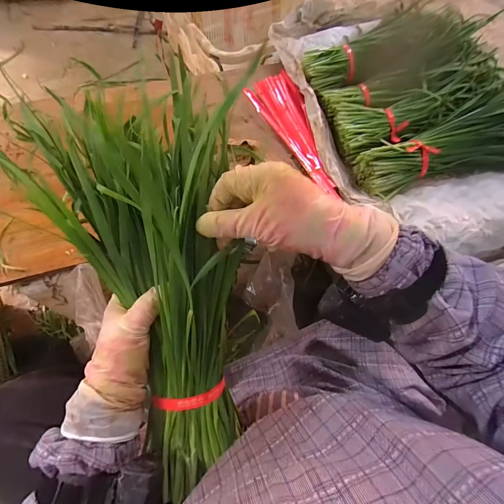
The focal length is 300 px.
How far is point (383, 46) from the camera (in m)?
0.616
